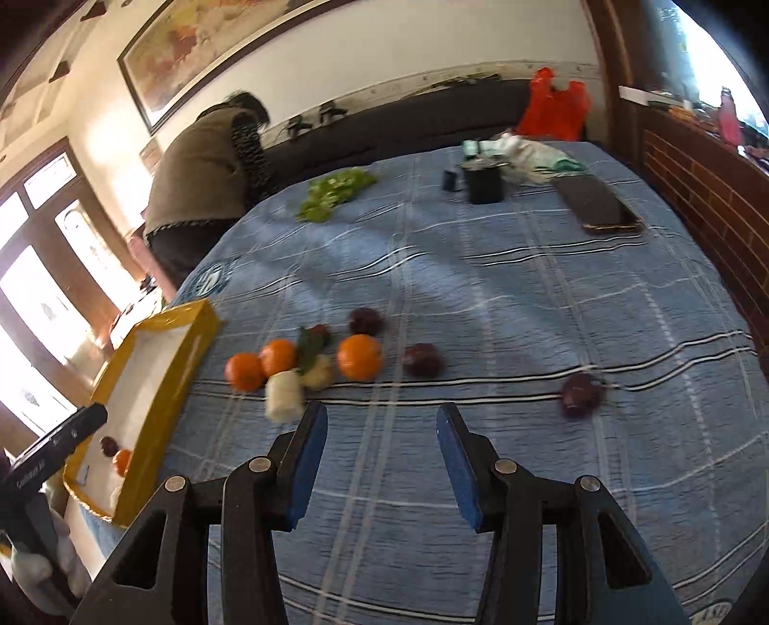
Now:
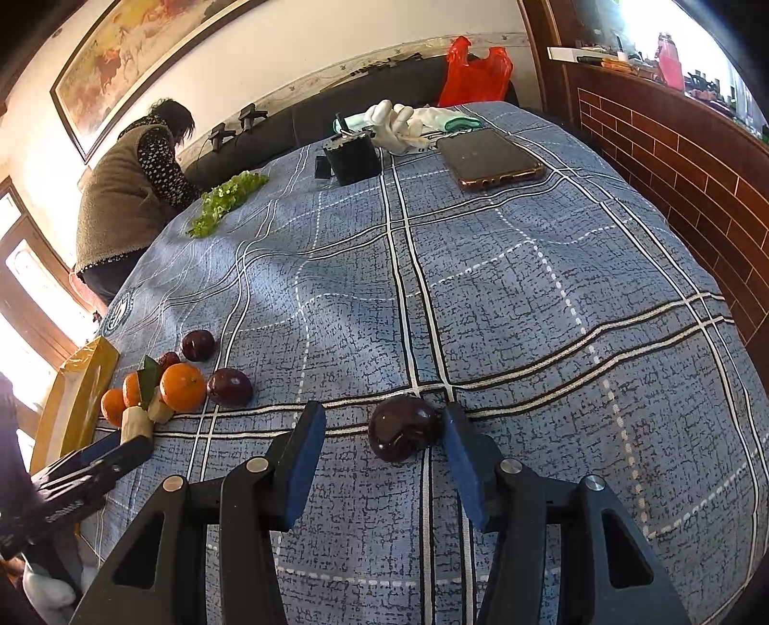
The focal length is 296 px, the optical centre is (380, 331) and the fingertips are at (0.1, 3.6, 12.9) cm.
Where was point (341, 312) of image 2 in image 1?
[524, 311]
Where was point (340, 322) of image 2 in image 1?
[525, 318]
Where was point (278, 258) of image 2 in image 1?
[444, 258]
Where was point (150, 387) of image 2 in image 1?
[312, 355]
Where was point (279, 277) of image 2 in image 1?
[455, 274]
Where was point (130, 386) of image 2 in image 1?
[278, 351]
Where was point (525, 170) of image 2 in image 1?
[629, 223]
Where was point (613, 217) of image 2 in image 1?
[688, 272]
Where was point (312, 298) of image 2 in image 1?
[496, 296]
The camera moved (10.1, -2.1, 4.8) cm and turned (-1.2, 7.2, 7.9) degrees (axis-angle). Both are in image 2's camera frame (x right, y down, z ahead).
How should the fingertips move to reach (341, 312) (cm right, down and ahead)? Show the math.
Same point in image 1: (524, 311)
Lens distortion: too large to triangulate
Depth by eye ≈ 16.6 cm
Right of the camera = (x − centre x) × depth / focal length = (341 − 380) × 16.6 / 296 = -2.2 cm
Down from the camera = (y − centre y) × depth / focal length = (312 − 331) × 16.6 / 296 = -1.1 cm
Offset = (right, down, depth) − fingertips = (-2.2, -1.1, 16.6) − (0.1, 3.6, 12.9) = (-2.3, -4.7, 3.7) cm
If I closed now, would that point be between the fingertips? no
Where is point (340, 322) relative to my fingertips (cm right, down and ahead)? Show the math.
Same point in image 1: (525, 318)
Lens distortion: too large to triangulate
Depth by eye ≈ 16.4 cm
Right of the camera = (x − centre x) × depth / focal length = (340 − 380) × 16.4 / 296 = -2.2 cm
Down from the camera = (y − centre y) × depth / focal length = (322 − 331) × 16.4 / 296 = -0.5 cm
Offset = (right, down, depth) − fingertips = (-2.2, -0.5, 16.4) − (0.1, 3.6, 12.9) = (-2.3, -4.1, 3.5) cm
If I closed now, would that point be between the fingertips? no
